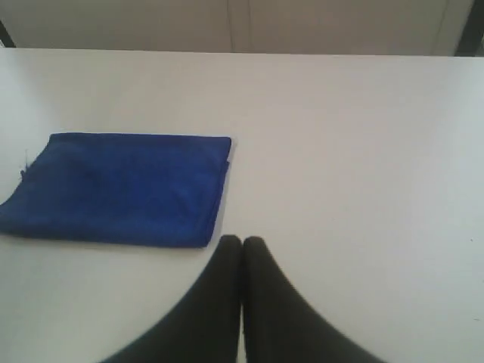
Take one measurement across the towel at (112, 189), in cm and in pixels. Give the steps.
Real size ~ 30.6 cm
Opposite edges: (17, 186), (224, 193)
Apparent size = sqrt((224 - 17)**2 + (193 - 186)**2) = 207 px
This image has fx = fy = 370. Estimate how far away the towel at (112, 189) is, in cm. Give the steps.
Distance from the camera = focal length * real size / apparent size = 370 * 30.6 / 207 = 54.7 cm
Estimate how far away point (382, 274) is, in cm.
41.2
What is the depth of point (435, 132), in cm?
55.0
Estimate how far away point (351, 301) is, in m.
0.395
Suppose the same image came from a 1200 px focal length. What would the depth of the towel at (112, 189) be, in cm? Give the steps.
Distance from the camera = focal length * real size / apparent size = 1200 * 30.6 / 207 = 177.4 cm
